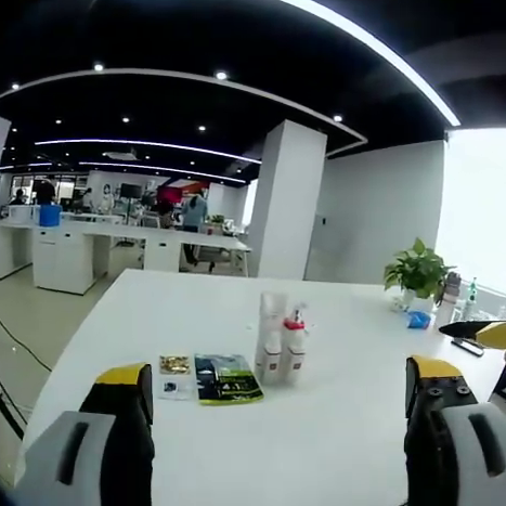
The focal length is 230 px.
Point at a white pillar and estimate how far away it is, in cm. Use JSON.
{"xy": [281, 229], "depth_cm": 290.7}
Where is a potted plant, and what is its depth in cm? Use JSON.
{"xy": [418, 270], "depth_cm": 93.1}
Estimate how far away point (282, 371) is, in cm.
41.0
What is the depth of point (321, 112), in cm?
245.7
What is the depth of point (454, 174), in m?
1.829
